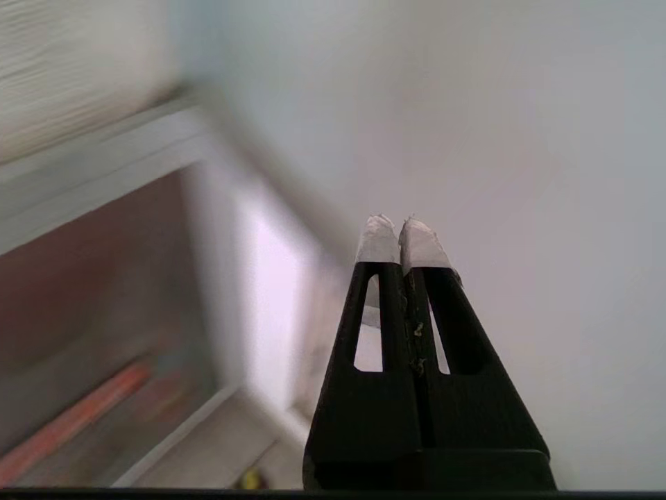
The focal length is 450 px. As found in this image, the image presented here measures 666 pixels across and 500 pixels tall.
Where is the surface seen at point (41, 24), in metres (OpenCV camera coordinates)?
(-0.245, -0.191, 0.401)

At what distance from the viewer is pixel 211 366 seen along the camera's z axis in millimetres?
980

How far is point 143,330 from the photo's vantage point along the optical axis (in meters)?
0.71

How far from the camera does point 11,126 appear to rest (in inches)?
16.71

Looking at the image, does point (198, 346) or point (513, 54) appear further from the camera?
point (198, 346)

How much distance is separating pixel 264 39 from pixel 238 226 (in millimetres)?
365

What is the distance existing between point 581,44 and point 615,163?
74mm

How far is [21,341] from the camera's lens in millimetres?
543

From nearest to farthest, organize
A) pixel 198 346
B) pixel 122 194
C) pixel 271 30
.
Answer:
pixel 271 30, pixel 122 194, pixel 198 346

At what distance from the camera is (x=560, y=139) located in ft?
0.92

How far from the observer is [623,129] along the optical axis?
9.95 inches

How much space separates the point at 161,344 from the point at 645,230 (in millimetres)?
717

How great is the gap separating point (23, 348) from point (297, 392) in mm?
614

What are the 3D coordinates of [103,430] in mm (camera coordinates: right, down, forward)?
(-389, 308, 796)

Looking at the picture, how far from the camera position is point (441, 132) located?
333 millimetres

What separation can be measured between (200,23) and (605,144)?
0.37 metres

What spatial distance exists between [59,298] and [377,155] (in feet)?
1.36

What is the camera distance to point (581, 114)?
0.864ft

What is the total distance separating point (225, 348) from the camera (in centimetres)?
97.6

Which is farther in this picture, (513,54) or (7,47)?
(7,47)

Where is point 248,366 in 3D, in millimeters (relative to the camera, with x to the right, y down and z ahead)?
(-196, 276, 1092)

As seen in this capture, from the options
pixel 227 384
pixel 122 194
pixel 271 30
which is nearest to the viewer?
pixel 271 30

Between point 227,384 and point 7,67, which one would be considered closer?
point 7,67
